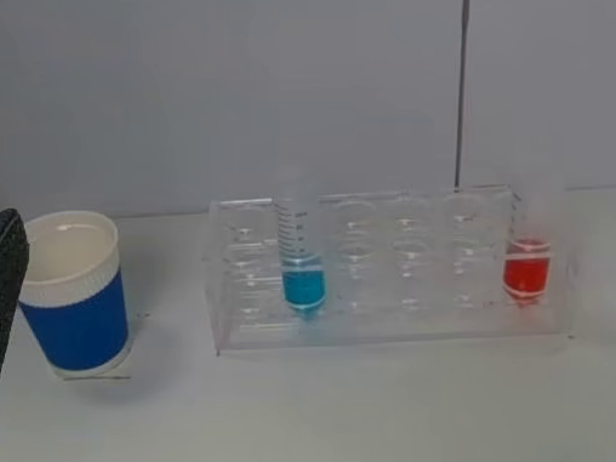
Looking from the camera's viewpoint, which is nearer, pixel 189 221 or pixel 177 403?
pixel 177 403

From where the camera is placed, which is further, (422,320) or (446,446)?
(422,320)

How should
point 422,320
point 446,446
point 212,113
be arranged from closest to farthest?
point 446,446, point 422,320, point 212,113

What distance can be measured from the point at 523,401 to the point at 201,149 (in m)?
0.333

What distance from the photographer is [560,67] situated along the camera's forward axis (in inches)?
24.08

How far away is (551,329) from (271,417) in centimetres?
19.7

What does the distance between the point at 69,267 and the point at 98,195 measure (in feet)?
0.719

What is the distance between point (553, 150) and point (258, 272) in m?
0.268

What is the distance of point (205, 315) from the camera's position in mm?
570

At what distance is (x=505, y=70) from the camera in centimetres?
61.4

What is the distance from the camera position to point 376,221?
602mm

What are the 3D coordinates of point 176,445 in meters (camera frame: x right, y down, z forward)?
(-0.081, 0.131, 0.471)

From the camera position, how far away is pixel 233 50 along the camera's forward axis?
1.976ft

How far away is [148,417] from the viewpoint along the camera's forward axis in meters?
0.492

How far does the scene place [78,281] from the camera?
0.476m

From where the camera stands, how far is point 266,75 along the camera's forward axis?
615 millimetres

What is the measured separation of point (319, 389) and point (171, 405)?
0.314ft

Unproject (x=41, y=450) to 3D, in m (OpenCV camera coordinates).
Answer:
(-0.166, 0.137, 0.475)

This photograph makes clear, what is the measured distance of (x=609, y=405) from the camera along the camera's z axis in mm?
471

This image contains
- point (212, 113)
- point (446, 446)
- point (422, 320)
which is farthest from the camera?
point (212, 113)

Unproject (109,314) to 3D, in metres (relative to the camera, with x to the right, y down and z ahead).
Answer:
(-0.131, 0.055, 0.507)

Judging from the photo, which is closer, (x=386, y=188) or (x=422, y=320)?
(x=422, y=320)

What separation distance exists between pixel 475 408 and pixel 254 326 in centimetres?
16.3
